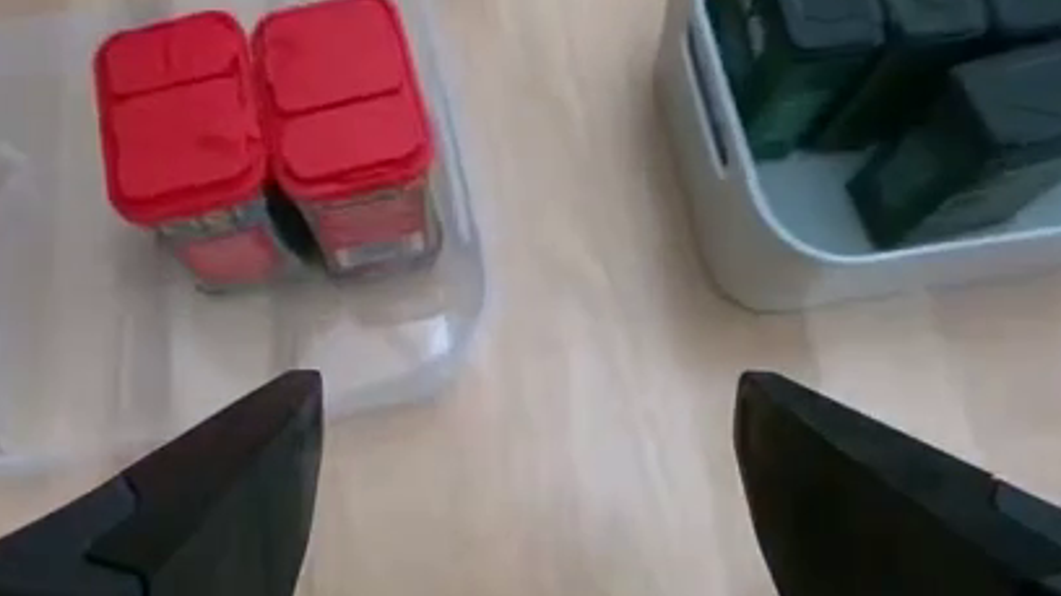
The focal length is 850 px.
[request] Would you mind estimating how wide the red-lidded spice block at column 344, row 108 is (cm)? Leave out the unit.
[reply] 4.6
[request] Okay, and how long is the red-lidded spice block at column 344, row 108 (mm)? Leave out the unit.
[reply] 92
